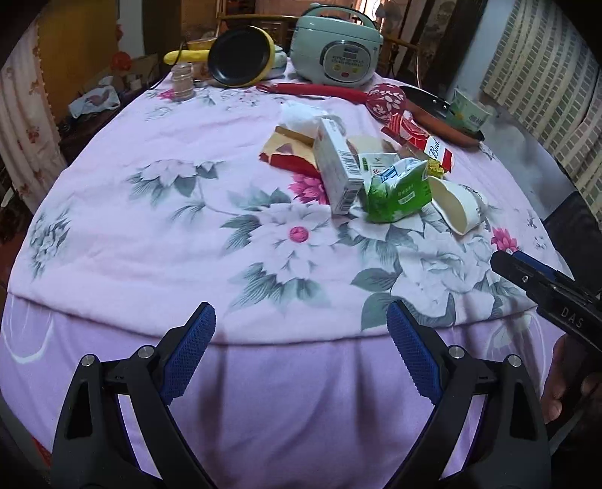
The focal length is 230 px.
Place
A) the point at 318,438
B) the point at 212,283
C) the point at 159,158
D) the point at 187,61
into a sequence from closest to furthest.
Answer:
the point at 318,438, the point at 212,283, the point at 159,158, the point at 187,61

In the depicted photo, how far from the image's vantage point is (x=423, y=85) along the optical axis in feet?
4.33

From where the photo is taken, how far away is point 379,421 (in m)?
0.12

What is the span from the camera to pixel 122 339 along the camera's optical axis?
12.8cm

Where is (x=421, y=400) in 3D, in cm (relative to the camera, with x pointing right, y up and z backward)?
(9.6, -12.7, -13.4)

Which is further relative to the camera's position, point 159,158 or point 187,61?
point 187,61

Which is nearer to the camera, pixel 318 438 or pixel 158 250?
pixel 318 438

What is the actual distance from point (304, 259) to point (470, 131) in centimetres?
50.2

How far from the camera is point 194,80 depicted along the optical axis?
405 mm

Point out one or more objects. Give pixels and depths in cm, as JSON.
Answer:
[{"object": "pink floral tablecloth", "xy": [150, 233], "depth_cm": 17.9}]

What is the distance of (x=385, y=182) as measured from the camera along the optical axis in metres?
0.19

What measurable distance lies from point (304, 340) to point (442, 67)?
6.570 ft

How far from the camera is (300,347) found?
0.502ft

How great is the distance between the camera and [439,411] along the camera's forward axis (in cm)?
4.3

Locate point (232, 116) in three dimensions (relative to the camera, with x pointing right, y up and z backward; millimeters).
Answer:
(-106, 193, -311)

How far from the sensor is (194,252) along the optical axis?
0.586 ft

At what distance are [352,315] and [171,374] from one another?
131 mm

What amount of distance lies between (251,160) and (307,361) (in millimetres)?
215
